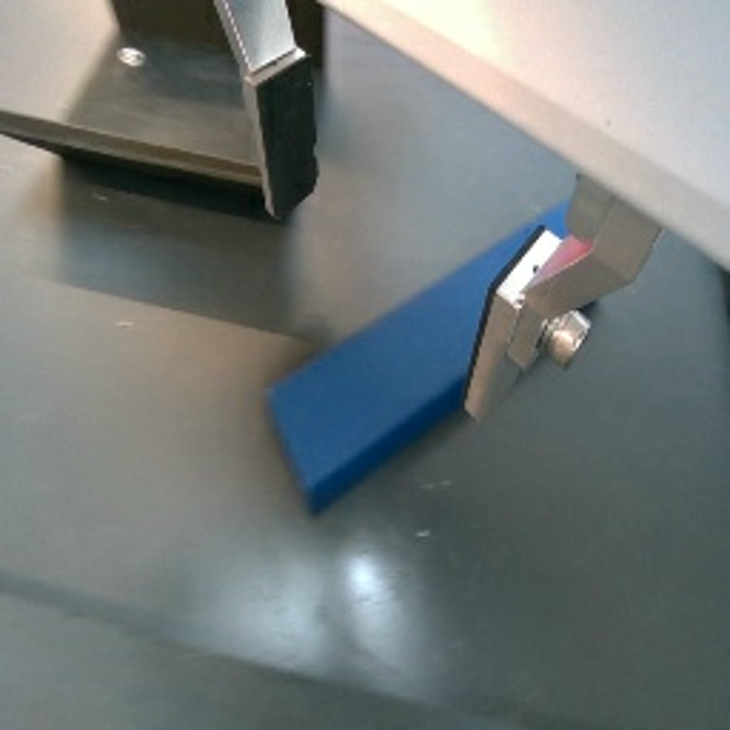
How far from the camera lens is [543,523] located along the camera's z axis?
161 mm

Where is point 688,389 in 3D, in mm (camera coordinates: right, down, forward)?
(140, 8, 186)

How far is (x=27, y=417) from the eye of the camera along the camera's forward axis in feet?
0.542

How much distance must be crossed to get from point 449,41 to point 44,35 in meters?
0.281

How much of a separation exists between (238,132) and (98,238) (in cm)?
7.5

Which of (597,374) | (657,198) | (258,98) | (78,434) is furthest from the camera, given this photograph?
(597,374)

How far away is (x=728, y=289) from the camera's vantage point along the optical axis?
0.208 m

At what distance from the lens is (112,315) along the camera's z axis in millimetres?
184

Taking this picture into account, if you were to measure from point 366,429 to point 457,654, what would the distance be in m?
0.062

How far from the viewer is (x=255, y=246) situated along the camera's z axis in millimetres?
202

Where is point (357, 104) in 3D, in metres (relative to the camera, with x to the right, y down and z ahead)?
(0.001, -0.108, 0.243)

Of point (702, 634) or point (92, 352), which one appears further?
point (92, 352)

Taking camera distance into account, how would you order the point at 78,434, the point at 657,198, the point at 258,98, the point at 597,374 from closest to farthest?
the point at 657,198
the point at 258,98
the point at 78,434
the point at 597,374

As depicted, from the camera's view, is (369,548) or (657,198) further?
(369,548)

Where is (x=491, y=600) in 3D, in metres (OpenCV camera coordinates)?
(0.046, 0.060, 0.151)

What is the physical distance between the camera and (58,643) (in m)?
0.125

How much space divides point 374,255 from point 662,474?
13.5cm

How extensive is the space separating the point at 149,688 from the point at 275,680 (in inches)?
1.35

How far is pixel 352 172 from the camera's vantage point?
223 millimetres

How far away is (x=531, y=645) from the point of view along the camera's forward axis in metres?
0.146

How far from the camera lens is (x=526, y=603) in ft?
0.495

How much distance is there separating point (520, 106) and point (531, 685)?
13.3cm
